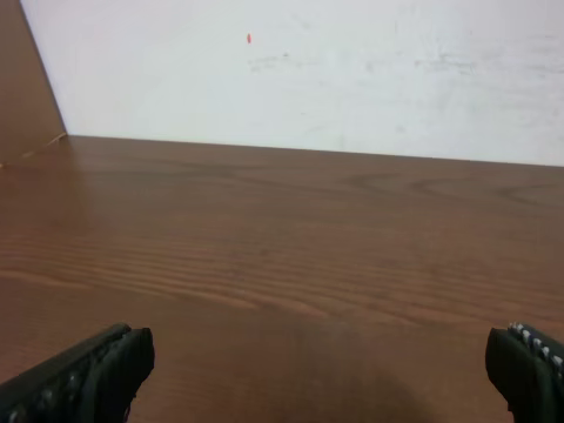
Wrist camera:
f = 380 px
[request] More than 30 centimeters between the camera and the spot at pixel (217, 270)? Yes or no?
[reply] Yes
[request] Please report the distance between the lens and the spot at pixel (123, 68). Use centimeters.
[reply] Maybe 63.1 centimeters.
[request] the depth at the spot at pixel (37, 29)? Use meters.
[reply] It's about 0.633 meters away.
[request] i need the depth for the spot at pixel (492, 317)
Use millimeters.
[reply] It's roughly 305 millimeters from the lens.
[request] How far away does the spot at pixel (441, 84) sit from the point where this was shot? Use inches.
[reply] It's roughly 20.7 inches from the lens.
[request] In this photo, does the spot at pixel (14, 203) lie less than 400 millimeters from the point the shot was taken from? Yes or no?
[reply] No
